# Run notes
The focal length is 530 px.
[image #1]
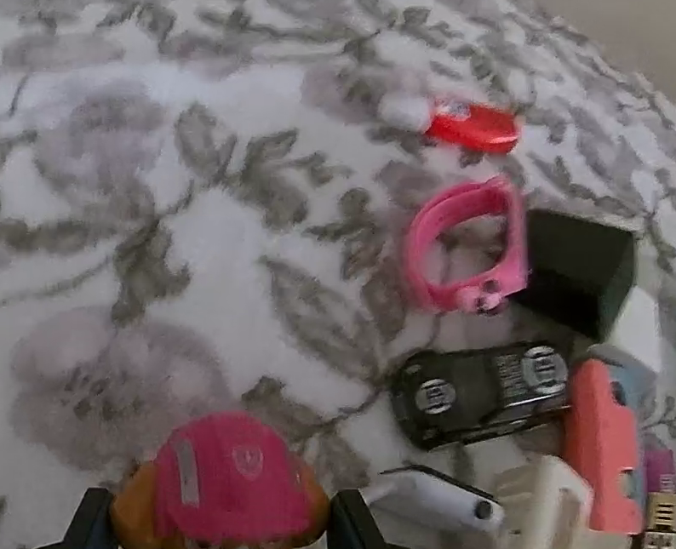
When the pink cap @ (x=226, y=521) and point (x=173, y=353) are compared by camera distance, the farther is point (x=173, y=353).
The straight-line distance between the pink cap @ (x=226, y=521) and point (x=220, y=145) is 6.6 in.
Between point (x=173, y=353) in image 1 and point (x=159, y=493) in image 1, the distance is 3.0 in.
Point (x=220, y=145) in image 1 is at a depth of 8.6 in.
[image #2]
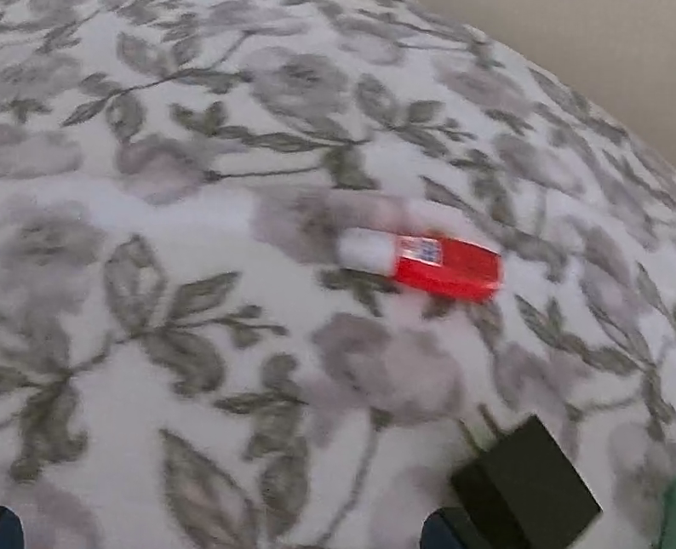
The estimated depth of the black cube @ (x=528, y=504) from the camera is 6.6 in.
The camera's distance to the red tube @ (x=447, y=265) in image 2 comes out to 8.9 in.
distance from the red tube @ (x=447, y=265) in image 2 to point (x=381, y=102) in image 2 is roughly 5.2 in
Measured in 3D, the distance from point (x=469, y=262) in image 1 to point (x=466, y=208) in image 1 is 0.9 in.
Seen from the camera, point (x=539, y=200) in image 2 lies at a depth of 11.6 in.
